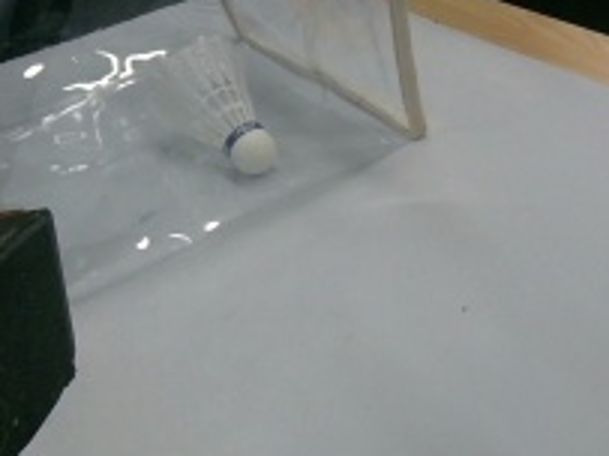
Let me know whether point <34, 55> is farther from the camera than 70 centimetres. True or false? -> False
